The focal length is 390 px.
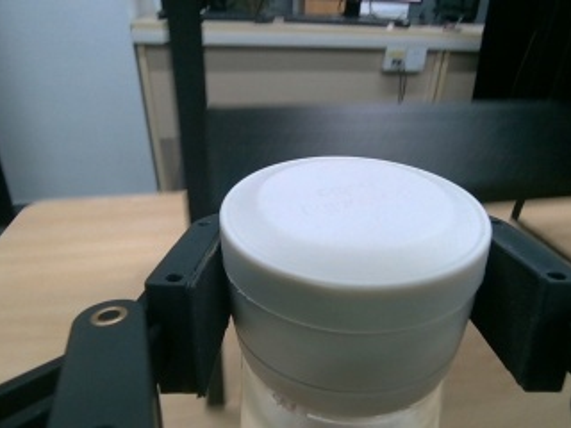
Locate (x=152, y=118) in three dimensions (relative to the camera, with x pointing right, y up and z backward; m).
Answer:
(-0.465, 0.335, -1.379)

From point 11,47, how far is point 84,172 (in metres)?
0.433

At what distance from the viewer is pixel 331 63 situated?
1371mm

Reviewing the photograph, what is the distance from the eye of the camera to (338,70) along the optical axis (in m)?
1.386

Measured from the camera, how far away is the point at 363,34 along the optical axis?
1.327 metres

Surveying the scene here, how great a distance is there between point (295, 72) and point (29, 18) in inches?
32.13

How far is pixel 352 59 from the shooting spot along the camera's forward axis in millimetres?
1374

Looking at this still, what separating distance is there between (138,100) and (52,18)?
12.52 inches

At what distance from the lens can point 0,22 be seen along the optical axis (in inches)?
45.80

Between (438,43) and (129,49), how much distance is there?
1069mm

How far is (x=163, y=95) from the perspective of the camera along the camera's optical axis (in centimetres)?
134.1

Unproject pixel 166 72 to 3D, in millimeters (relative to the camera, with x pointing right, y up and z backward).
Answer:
(-392, 471, -1302)

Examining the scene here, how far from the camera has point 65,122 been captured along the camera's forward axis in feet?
4.372

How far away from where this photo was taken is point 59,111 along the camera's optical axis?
1312 millimetres
